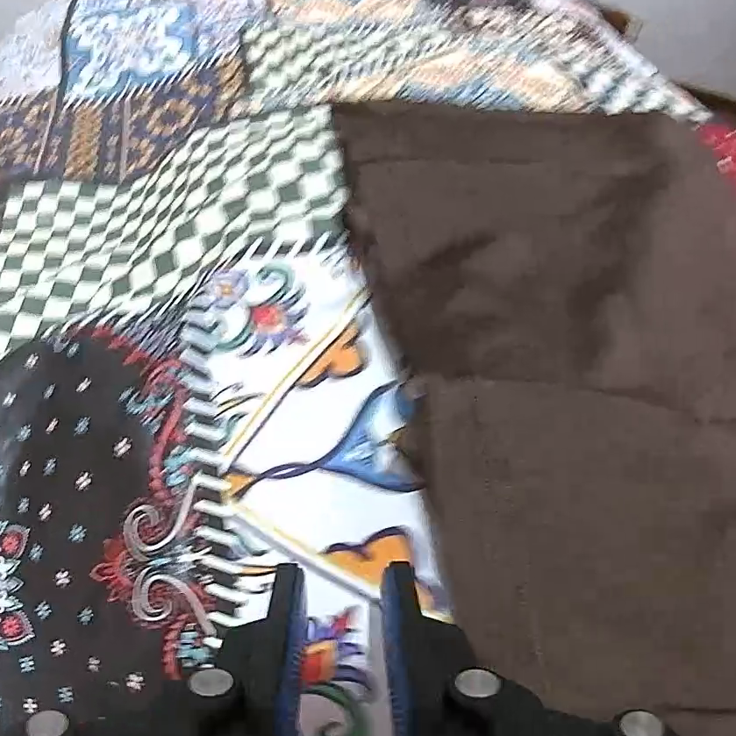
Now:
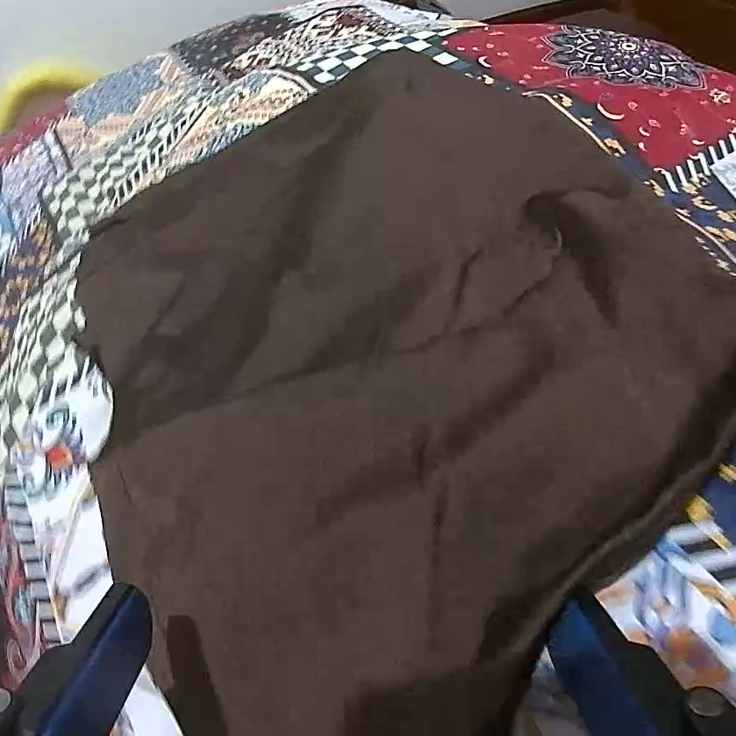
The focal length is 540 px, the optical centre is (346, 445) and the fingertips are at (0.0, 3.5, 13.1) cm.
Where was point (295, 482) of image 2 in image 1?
[639, 501]
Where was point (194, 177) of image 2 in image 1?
[479, 123]
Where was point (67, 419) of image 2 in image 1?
[290, 285]
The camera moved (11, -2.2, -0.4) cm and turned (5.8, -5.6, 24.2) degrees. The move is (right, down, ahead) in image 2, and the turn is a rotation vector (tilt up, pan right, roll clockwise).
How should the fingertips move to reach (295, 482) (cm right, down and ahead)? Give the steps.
In image 1: (639, 501)
Lens distortion: significant, but it mostly cancels in the depth
Without the rotation = (639, 501) rotated by (-5.8, 5.6, -24.2) degrees = (720, 415)
Shift in x = 720 - 295 = 425 px
Pixels from centre = 720 - 346 = 374 px
Depth = (focal length * move right - pixels from centre * move ahead) / shift = (540 * 11 - 374 * (-0.4)) / 425 = (5940 - (-149.6)) / 425 = 6089.6 / 425 = 14.3 cm
Right of the camera = (x - centre x) * depth / focal length = (295 - 346) * 14.3 / 540 = -1.4 cm
Down from the camera = (y - centre y) * depth / focal length = (482 - 445) * 14.3 / 540 = 1.0 cm
Offset = (right, down, depth) - fingertips = (-1.4, 1.0, 14.3) - (0.0, 3.5, 13.1) = (-1.4, -2.5, 1.2) cm
Would closing now pinch that exact spot? no
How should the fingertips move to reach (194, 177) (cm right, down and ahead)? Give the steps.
In image 1: (479, 123)
Lens distortion: too large to triangulate
Depth by eye ≈ 26.6 cm
Right of the camera ≈ -8.5 cm
Down from the camera ≈ -14.9 cm
Offset = (right, down, depth) - fingertips = (-8.5, -14.9, 26.6) - (0.0, 3.5, 13.1) = (-8.5, -18.4, 13.5) cm
Would closing now pinch that exact spot? no
